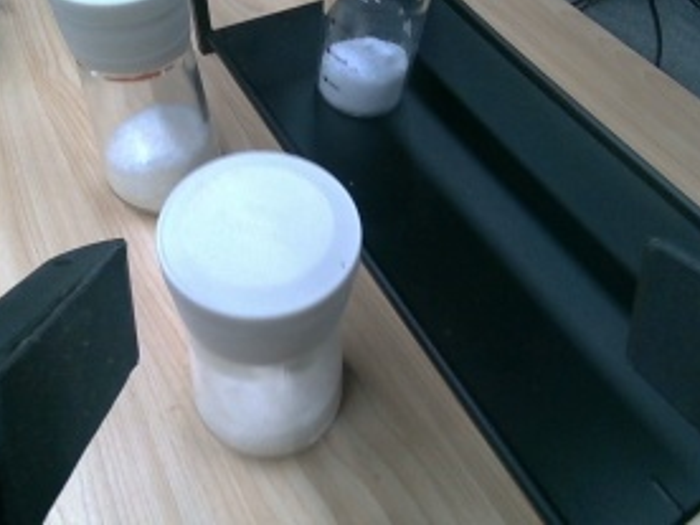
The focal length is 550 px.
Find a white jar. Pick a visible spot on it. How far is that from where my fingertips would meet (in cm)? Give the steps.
Where the fingertips would meet: at (370, 254), depth ≈ 11.2 cm
White jar: at (257, 239), depth ≈ 15.1 cm
Forward = object depth - fingertip depth = 15.1 - 11.2 = 3.9 cm
Right of the fingertips ≈ -2.8 cm
Down from the fingertips ≈ -0.2 cm
Total distance = sqrt(forward^2 + right^2 + down^2) = sqrt(3.9^2 + (-2.8)^2 + (-0.2)^2) = 4.8 cm
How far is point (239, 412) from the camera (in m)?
0.206
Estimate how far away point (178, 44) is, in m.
0.241
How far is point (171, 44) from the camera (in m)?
0.236
